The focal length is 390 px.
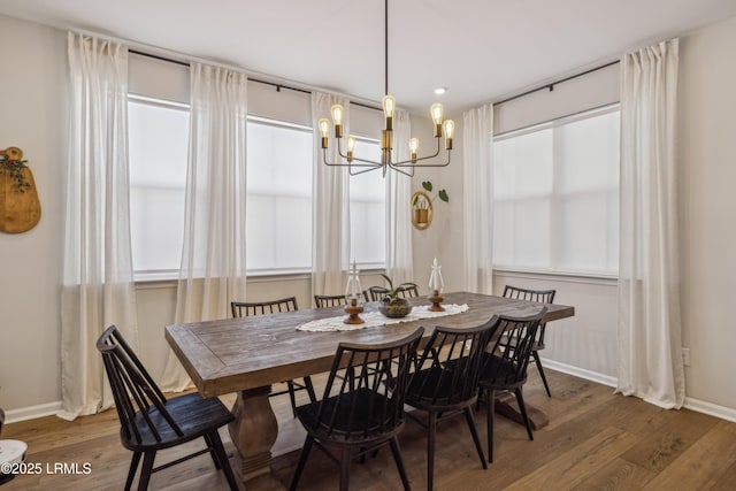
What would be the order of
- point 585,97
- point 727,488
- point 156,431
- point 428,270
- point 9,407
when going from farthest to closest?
point 428,270, point 585,97, point 9,407, point 727,488, point 156,431

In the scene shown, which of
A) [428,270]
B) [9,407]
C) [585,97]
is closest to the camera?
[9,407]

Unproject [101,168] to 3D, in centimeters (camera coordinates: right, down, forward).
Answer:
(-202, -58, 292)

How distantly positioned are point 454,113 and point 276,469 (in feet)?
13.7

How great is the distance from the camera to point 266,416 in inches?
79.3

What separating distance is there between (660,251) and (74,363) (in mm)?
4496

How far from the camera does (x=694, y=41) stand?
2891 millimetres

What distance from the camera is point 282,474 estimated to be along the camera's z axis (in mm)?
2109

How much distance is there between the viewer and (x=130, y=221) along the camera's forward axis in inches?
122

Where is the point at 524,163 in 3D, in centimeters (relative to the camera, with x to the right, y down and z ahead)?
(169, -88, 414)

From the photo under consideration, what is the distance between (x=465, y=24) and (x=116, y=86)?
8.81 feet

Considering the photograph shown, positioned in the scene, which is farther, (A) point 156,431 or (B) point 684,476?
(B) point 684,476

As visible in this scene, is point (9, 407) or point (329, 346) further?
point (9, 407)

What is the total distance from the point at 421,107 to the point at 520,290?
243cm

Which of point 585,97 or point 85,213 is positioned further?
point 585,97

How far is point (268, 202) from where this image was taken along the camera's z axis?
3.80 metres

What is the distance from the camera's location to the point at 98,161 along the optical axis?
2.90 meters

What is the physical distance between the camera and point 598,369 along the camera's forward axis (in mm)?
3467

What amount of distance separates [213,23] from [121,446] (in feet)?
9.51

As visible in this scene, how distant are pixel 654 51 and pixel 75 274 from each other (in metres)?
4.73

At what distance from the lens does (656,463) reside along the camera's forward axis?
2.21 meters

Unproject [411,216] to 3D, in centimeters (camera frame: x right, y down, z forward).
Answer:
(52, -35, 465)

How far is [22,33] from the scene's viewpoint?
2.72 meters
